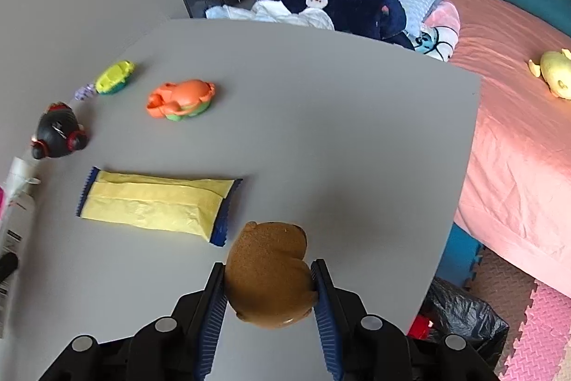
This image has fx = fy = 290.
Compared with the black trash bag at (454, 310), is the brown bear-shaped bun further right or left in the photo?
=> Left
Does the brown bear-shaped bun have a width above 0.02 m? (yes/no)
=> Yes
Does moving the black trash bag at (454, 310) to where the brown bear-shaped bun is mean moving it farther from the camera or closer to the camera?
=> Closer
